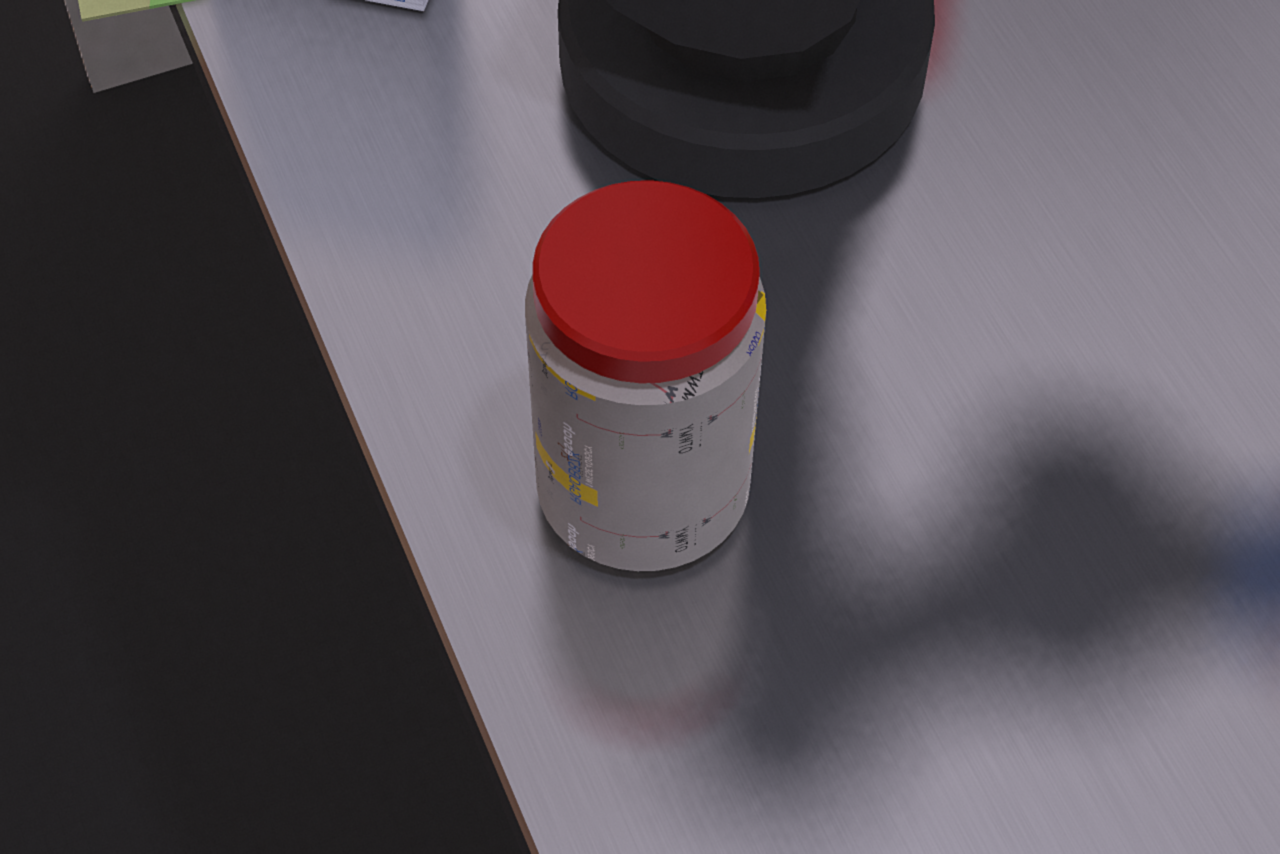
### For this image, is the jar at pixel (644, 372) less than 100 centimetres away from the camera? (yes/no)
Yes.

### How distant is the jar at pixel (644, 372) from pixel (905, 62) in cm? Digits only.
23.3

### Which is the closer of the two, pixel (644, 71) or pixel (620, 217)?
pixel (620, 217)

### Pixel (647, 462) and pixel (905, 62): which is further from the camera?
pixel (905, 62)

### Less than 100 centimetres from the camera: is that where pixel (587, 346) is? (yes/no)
Yes.

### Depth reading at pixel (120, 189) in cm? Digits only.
172.8

